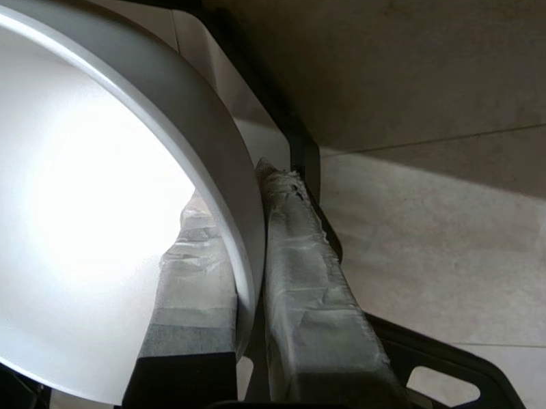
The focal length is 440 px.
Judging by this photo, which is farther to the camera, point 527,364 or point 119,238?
point 527,364

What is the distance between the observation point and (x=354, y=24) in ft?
1.848

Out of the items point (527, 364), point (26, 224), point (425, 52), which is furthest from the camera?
point (527, 364)

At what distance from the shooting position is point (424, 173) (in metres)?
0.618

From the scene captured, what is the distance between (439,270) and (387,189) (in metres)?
0.144

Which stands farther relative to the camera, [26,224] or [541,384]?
[541,384]

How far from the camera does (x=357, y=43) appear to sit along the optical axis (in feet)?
1.874

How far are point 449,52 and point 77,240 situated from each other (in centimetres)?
50.9

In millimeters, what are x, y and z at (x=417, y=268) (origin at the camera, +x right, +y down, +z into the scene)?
(207, 94, 677)

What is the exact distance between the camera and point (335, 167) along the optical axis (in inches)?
25.43

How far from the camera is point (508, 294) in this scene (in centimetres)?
65.7

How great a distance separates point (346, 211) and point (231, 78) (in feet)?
1.094

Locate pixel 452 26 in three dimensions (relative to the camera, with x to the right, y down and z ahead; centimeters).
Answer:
(20.4, -20.7, 54.0)

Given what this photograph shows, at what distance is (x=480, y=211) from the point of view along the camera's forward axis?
0.620 metres

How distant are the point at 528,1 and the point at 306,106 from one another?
0.266 meters

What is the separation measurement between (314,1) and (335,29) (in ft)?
0.146

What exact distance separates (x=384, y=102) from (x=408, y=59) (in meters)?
0.059

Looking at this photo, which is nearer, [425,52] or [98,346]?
[98,346]

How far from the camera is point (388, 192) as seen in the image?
64.2 centimetres

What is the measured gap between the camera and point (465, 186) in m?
0.612

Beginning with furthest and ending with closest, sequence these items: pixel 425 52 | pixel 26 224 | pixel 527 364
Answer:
pixel 527 364 → pixel 425 52 → pixel 26 224

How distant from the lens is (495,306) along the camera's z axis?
2.199 feet

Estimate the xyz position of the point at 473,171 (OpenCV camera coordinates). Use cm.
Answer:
(25.3, -4.2, 60.2)
